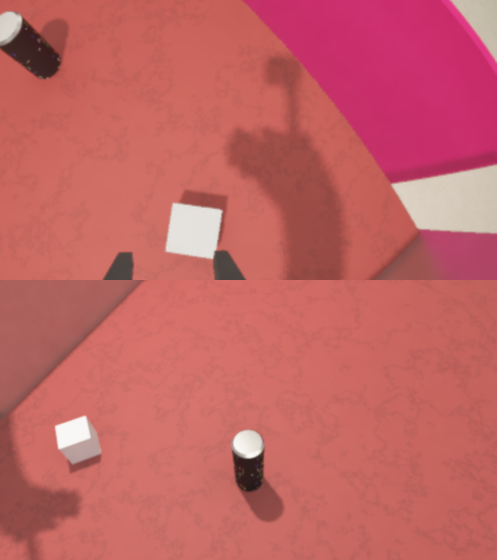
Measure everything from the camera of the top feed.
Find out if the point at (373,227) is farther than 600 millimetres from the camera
No.

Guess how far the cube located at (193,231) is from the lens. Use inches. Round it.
14 inches from the camera.

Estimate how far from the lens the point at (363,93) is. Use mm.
Looks like 726 millimetres.

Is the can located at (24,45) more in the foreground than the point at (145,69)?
Yes.

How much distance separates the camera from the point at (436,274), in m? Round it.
Close to 0.33 metres.

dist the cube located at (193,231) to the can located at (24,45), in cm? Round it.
Approximately 32 centimetres.

